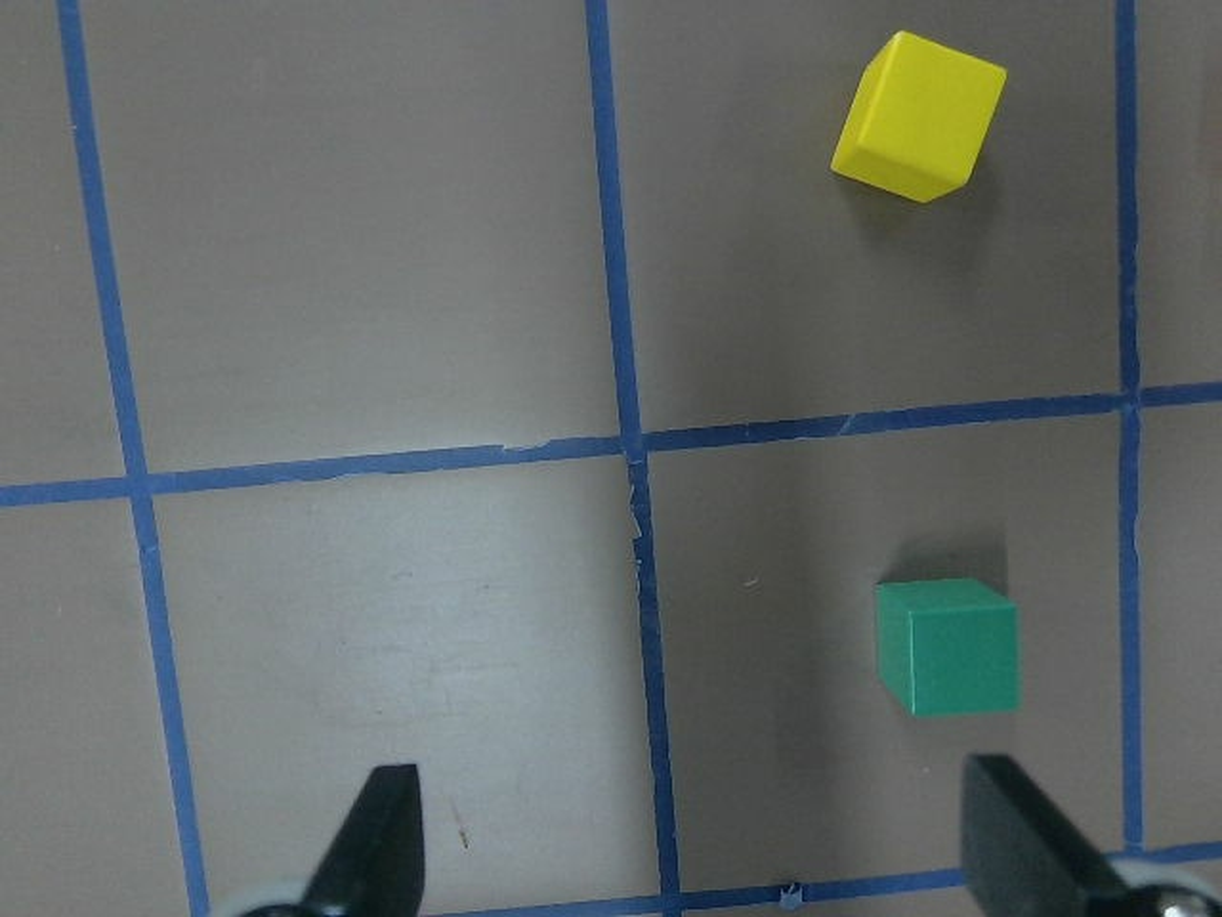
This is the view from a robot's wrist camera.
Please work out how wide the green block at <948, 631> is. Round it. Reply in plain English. The green block at <948, 631> is approximately 6 cm in width.
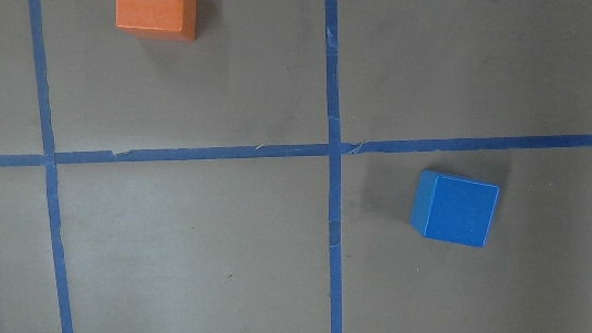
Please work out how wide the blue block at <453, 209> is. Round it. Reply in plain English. The blue block at <453, 209> is approximately 6 cm in width.
